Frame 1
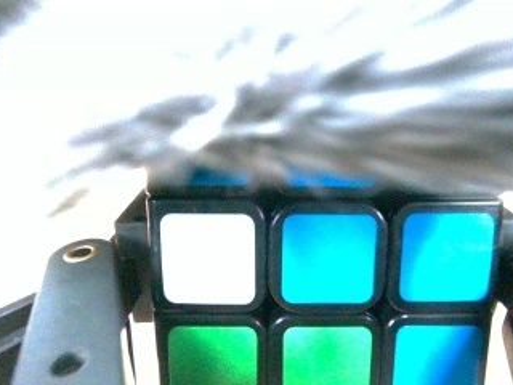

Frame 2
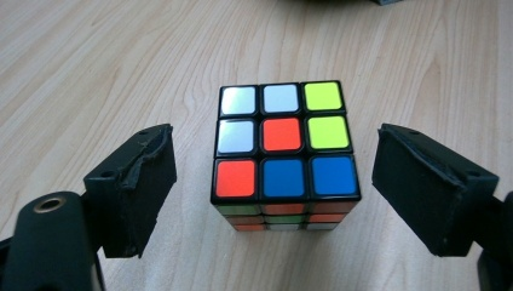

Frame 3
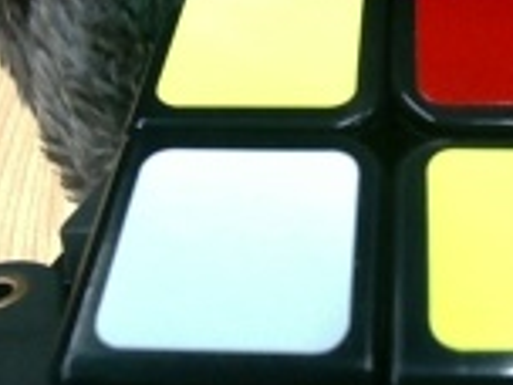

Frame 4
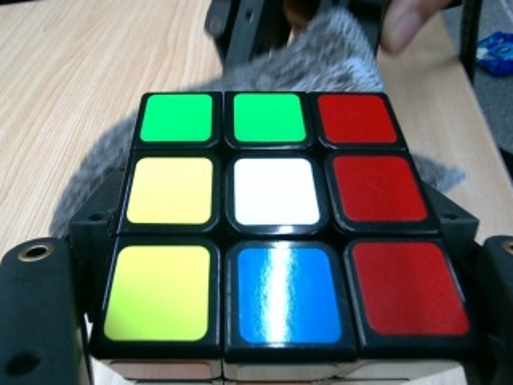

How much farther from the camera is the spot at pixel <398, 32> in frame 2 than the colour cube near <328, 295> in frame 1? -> 13.9 cm
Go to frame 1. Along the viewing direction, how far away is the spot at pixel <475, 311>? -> Roughly 6.7 cm
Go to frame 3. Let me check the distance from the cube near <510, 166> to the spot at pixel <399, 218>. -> Roughly 1.1 cm
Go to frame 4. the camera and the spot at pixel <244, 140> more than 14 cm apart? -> No
